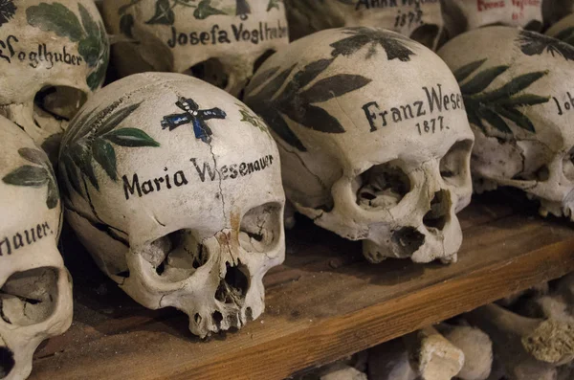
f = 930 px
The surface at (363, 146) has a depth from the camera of 607 millimetres.
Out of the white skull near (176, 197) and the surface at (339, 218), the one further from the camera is the surface at (339, 218).
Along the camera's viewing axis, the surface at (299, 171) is 643 millimetres out.
